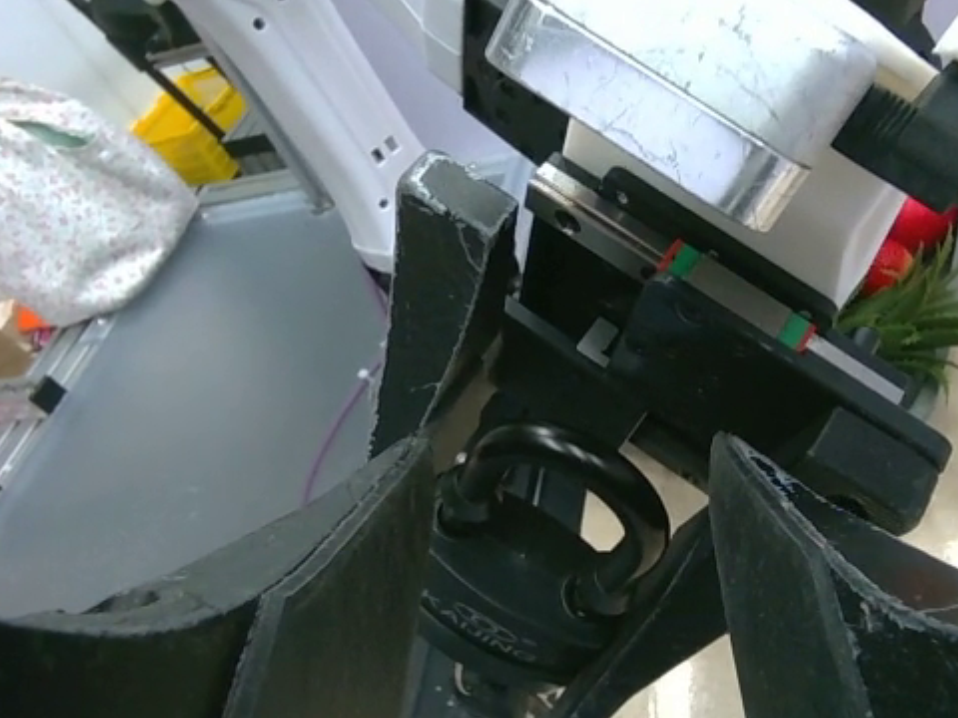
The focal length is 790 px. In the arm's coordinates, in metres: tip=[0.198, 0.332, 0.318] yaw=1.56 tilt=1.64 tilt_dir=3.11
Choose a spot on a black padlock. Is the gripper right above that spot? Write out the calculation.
Black padlock: pixel (523, 601)
Spot straight below the gripper: (569, 449)
Offset right in the image ≈ -0.022 m
Offset up in the image ≈ -0.010 m
Image right, in the arm's axes = (cos(yaw), sin(yaw)) = (cos(1.56), sin(1.56)) = (0.011, 1.000)
Image up, in the arm's axes = (-sin(yaw), cos(yaw)) = (-1.000, 0.011)
Move = offset right × image right + offset up × image up = -0.022 × (0.011, 1.000) + (-0.010) × (-1.000, 0.011) = (0.010, -0.022) m
Target = tip + move = (0.198, 0.332) + (0.010, -0.022) = (0.208, 0.310) m
Length of the move = √(0.010² + (-0.022)²) = 0.024 m
Lined up (within 0.02 m)? 0.024 ≥ 0.02, so no
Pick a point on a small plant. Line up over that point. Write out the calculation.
Small plant: pixel (917, 318)
Spot straight below the gripper: (569, 449)
Offset right in the image ≈ 0.124 m
Offset up in the image ≈ 0.202 m
Image right, in the arm's axes = (cos(yaw), sin(yaw)) = (cos(1.56), sin(1.56)) = (0.011, 1.000)
Image up, in the arm's axes = (-sin(yaw), cos(yaw)) = (-1.000, 0.011)
Move = offset right × image right + offset up × image up = 0.124 × (0.011, 1.000) + 0.202 × (-1.000, 0.011) = (-0.201, 0.126) m
Target = tip + move = (0.198, 0.332) + (-0.201, 0.126) = (-0.003, 0.458) m
Length of the move = √((-0.201)² + 0.126²) = 0.237 m
Lined up before the move (within 0.02 m)? 0.237 ≥ 0.02, so no
